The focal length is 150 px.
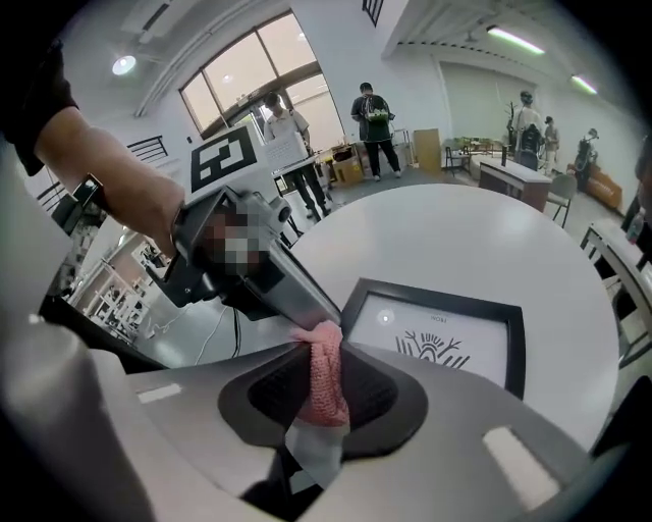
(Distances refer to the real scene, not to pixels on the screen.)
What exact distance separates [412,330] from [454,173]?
4119mm

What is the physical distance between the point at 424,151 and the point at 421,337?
427.3 cm

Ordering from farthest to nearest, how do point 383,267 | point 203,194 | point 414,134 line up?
point 414,134 → point 383,267 → point 203,194

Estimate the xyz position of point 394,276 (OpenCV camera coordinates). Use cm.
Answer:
(7.7, 1.3, 16.1)

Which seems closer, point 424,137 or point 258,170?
point 258,170

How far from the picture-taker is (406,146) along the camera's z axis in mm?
2477

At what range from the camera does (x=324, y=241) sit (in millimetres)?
262

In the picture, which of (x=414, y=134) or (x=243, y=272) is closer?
(x=243, y=272)

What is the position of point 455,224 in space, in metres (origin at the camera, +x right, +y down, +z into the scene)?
(0.192, -0.060, 0.182)

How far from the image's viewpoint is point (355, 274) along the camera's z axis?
0.604ft

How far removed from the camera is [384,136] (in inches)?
80.15

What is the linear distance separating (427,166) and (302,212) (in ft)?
10.312

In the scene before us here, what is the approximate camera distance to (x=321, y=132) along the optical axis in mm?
2884

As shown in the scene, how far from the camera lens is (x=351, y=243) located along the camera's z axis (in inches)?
9.15

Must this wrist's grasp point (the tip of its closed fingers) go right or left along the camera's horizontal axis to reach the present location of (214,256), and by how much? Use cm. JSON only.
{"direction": "left", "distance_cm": 8.6}

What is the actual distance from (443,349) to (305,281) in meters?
0.120

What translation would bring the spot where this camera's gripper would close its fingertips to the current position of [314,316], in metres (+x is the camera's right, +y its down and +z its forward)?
(-0.002, -0.010, 0.018)

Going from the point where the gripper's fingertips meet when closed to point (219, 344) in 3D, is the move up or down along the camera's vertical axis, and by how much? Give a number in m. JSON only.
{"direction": "down", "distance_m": 0.554}

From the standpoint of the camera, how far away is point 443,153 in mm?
2613

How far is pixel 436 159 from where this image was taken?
8.941 feet

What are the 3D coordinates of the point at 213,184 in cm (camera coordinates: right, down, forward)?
(-9.7, -7.1, 10.8)

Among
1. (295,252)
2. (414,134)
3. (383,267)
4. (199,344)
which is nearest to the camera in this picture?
(383,267)

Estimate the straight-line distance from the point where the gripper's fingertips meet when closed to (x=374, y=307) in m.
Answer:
0.063

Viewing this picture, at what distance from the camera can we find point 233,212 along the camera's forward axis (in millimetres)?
113

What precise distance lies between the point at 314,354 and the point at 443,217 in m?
0.263

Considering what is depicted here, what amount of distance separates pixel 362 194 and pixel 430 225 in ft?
7.913

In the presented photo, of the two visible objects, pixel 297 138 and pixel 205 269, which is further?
pixel 297 138
